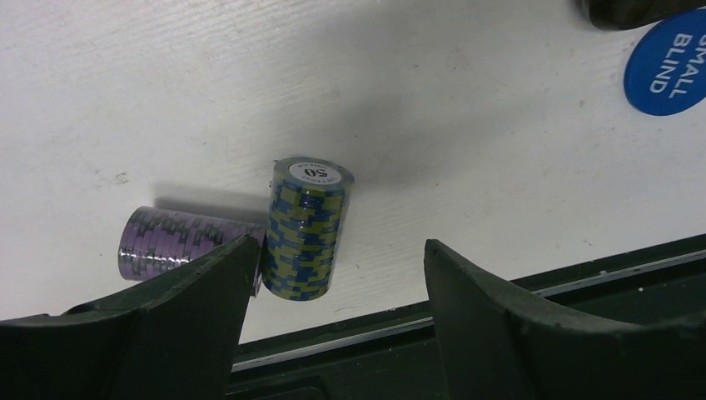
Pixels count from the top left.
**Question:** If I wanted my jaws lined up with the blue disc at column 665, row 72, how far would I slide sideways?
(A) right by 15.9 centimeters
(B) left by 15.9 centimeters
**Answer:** A

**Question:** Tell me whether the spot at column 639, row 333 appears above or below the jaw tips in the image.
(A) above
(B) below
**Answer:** B

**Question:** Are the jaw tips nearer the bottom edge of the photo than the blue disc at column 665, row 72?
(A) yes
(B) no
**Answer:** A

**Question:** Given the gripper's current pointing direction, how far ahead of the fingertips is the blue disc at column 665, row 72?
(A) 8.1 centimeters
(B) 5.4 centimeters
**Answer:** A

